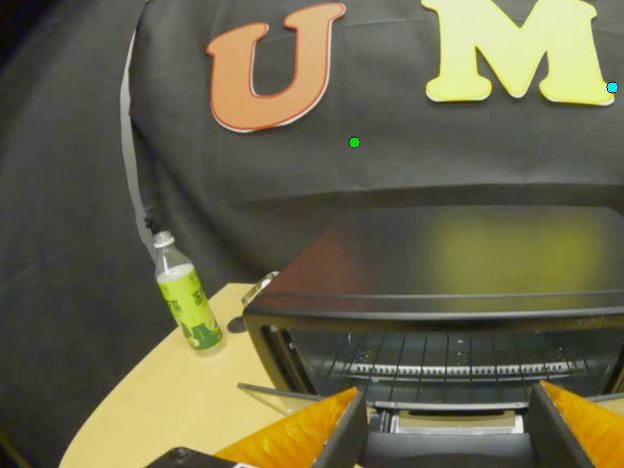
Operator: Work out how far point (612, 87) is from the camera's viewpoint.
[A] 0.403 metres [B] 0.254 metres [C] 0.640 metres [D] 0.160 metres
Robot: A
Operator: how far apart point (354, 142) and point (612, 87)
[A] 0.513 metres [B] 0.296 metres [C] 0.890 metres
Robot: A
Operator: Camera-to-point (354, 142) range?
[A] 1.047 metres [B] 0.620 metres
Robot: B
